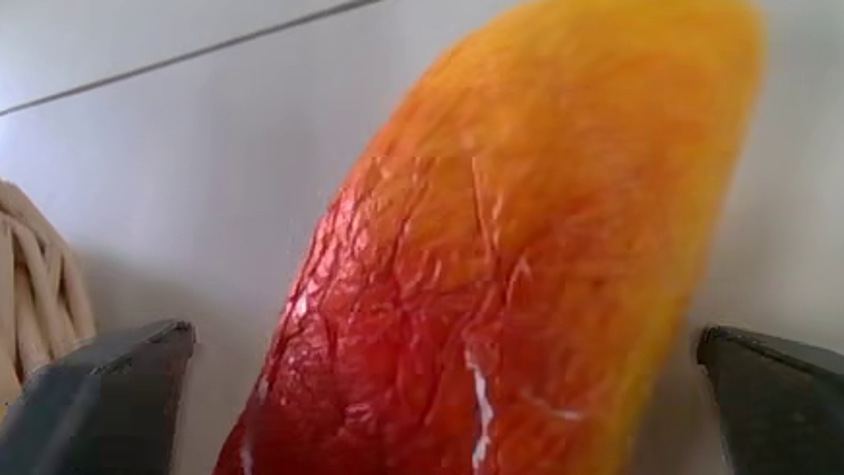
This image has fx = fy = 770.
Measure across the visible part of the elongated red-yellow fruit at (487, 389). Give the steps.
Actual span ≈ 4.1 cm
Opposite edges: (283, 311), (632, 445)
Span in pixels = √((632 − 283)² + (445 − 311)²) = 374 px
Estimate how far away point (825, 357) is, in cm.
7.7
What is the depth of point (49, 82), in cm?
21.2
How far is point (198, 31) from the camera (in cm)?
18.6
